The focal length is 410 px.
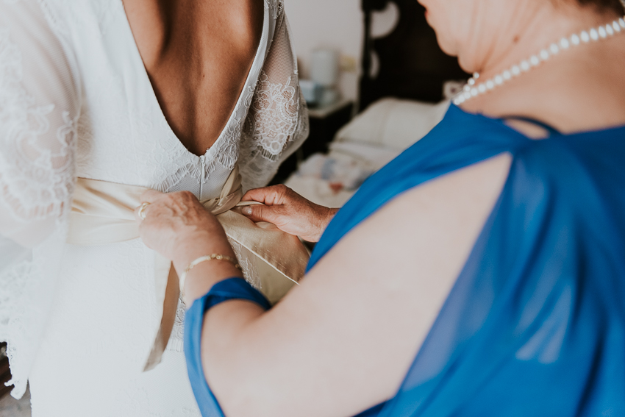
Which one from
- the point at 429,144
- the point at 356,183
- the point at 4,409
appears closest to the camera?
the point at 429,144

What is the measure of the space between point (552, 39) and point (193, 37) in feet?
1.69

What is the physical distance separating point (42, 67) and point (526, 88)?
1.96 ft

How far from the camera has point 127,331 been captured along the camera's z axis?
0.71 meters

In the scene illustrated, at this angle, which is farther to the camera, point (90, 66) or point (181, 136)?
point (181, 136)

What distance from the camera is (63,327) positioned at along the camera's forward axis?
27.8 inches

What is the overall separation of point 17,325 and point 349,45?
3360 mm

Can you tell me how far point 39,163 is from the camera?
1.75 ft

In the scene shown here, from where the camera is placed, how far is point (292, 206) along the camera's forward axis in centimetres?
93

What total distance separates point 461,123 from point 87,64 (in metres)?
0.50

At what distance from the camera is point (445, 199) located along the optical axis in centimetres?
44

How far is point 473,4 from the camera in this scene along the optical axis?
1.77ft

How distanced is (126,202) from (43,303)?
19 centimetres

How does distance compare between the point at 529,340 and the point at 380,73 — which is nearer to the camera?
the point at 529,340

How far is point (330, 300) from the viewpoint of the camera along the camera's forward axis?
1.51 feet

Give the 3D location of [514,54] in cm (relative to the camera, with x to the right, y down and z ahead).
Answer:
(27, -20, 54)

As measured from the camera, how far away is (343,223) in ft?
2.00

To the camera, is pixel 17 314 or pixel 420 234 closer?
pixel 420 234

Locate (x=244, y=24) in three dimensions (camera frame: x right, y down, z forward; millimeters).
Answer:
(-119, -320, 718)

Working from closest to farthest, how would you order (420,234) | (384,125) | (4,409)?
1. (420,234)
2. (4,409)
3. (384,125)

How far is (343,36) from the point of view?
349 centimetres

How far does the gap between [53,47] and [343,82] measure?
3338 mm

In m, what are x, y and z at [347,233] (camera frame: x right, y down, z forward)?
(0.04, 0.03, 0.49)
